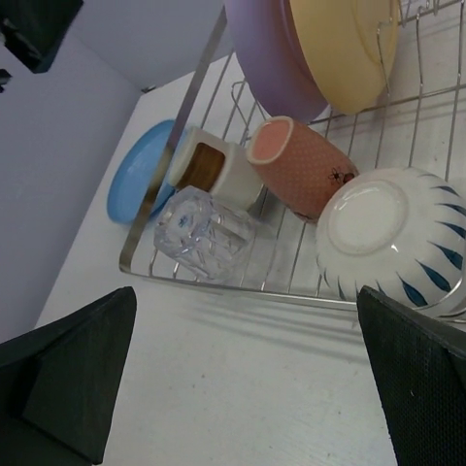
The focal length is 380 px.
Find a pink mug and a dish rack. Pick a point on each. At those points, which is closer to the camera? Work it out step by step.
Pink mug: at (301, 167), depth ~ 28.4 cm
Dish rack: at (432, 121), depth ~ 33.9 cm
Depths: 28.4 < 33.9
Answer: pink mug
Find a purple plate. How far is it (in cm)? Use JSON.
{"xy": [262, 29], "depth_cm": 28.7}
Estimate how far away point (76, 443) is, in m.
0.097
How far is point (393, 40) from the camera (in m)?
0.335
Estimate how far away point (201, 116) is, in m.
0.642
